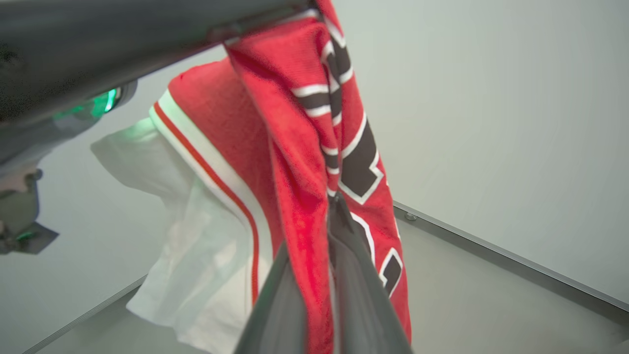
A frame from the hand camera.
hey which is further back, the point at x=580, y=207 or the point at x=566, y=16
point at x=580, y=207

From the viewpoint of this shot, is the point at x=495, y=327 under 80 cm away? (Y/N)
Y

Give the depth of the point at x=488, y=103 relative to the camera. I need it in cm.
49.1

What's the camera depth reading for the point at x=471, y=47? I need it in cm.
46.8

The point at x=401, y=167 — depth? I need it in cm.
68.1

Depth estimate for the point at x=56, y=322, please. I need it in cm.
44.2

